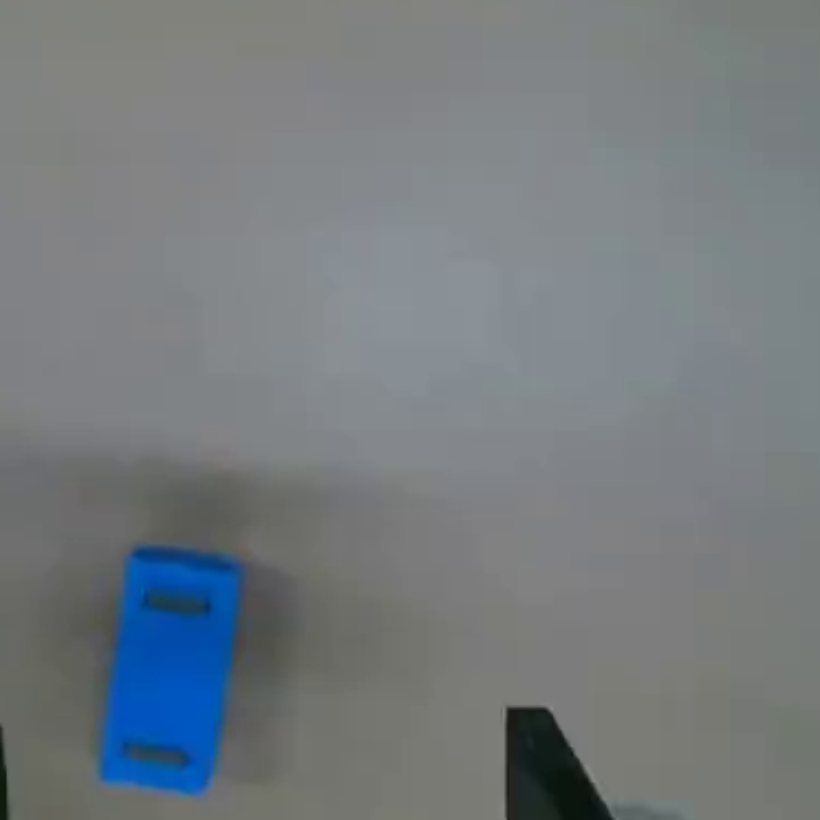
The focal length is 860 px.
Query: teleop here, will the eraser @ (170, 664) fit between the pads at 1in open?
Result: no
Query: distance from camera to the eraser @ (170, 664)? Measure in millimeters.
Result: 395mm
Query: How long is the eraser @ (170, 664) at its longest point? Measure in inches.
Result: 4.5in
